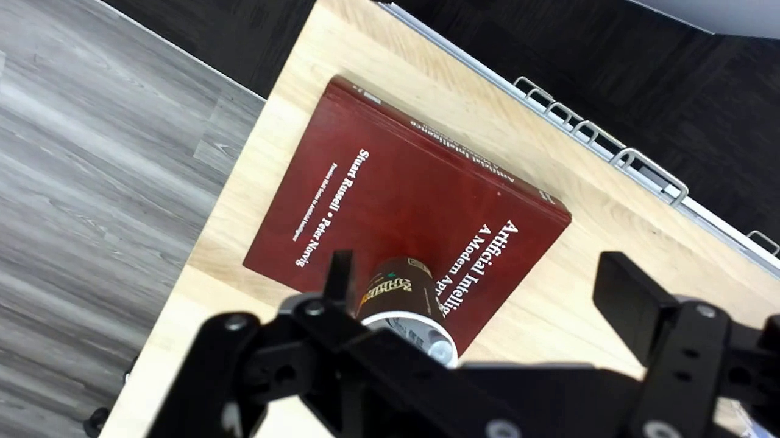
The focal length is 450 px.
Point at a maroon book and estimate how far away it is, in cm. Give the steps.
Pixel: (388, 193)
Opposite edges: (287, 168), (515, 287)
Size in the image = √((515 − 287)² + (287 − 168)²) = 257 px
True size ≈ 24.0 cm
Distance = focal length × true size ÷ size in the image = 450 × 24.0 ÷ 257 = 42.0 cm
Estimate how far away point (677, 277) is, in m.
0.464
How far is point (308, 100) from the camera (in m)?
0.399
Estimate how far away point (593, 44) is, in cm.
118.3
